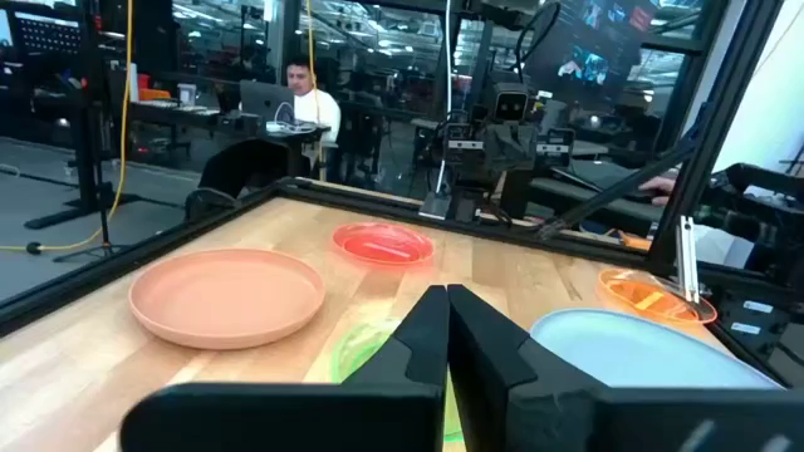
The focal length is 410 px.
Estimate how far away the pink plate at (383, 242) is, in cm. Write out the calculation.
Real span ≈ 16.1 cm
Opposite edges: (332, 237), (432, 250)
Span in pixels = √((432 − 332)² + (250 − 237)²) = 101 px
Depth = focal length × real span ÷ span in pixels = 410 × 16.1 ÷ 101 = 65.4 cm
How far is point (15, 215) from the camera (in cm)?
244.0
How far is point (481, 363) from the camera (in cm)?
7.1
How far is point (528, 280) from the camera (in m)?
0.626
